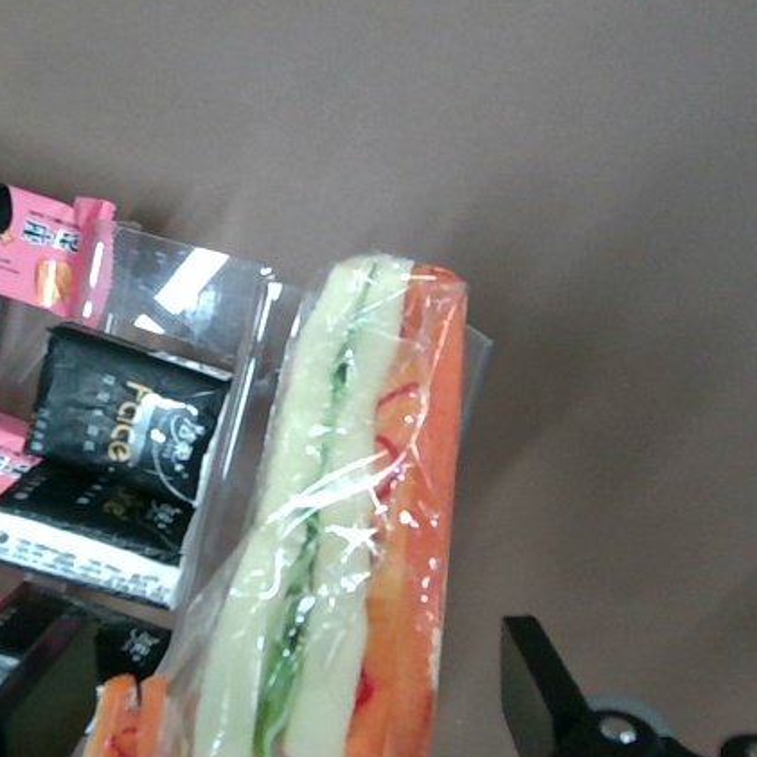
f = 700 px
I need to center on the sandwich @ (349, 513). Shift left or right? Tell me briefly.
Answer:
From what I can see, right.
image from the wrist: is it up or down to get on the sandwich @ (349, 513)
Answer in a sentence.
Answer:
Go up to aim at the sandwich @ (349, 513).
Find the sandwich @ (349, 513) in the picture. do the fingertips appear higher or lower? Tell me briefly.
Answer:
In the picture, the fingertips appear lower than the sandwich @ (349, 513).
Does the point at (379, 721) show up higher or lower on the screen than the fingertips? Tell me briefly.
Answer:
In the picture, the point at (379, 721) appears lower than the fingertips.
